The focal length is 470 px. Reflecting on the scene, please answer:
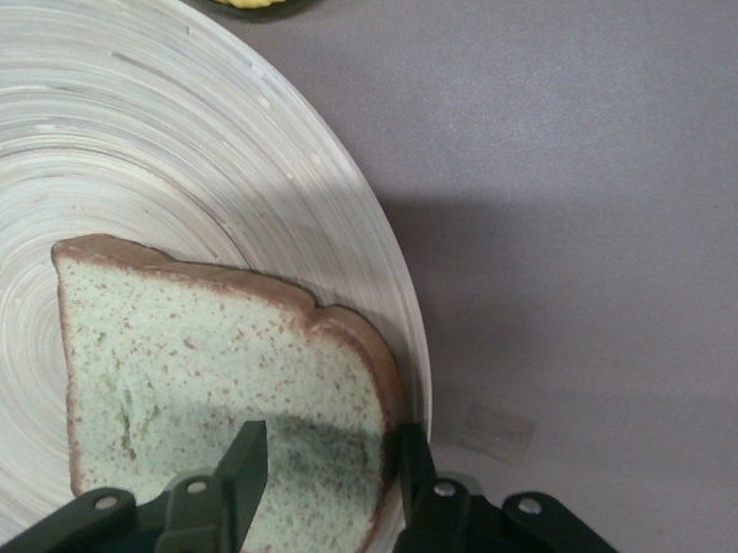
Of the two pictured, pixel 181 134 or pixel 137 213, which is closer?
pixel 181 134

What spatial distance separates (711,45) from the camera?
0.164m

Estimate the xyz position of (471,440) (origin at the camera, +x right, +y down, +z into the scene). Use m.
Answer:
(0.045, 0.072, 0.207)

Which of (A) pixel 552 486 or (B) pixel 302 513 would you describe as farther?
(A) pixel 552 486

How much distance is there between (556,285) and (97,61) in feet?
0.611

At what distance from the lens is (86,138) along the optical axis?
0.178 m

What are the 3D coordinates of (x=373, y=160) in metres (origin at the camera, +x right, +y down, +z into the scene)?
(0.002, -0.046, 0.188)

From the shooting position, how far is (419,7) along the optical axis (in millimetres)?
174

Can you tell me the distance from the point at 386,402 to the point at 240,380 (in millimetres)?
52

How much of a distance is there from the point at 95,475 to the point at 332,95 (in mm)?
182

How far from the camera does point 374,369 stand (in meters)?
0.145

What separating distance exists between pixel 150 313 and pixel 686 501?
231mm

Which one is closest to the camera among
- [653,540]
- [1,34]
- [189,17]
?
[189,17]

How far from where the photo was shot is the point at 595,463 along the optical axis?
20.2 cm

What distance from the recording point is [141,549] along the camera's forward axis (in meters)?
0.102

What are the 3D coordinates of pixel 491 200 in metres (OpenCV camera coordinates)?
(0.048, -0.030, 0.185)

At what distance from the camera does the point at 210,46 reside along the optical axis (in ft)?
0.469

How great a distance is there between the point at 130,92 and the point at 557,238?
16.5 centimetres

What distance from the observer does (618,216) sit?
179 mm

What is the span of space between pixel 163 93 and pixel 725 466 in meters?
0.261

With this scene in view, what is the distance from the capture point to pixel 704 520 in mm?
200

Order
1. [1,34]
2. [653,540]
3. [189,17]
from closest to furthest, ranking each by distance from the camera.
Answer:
1. [189,17]
2. [1,34]
3. [653,540]
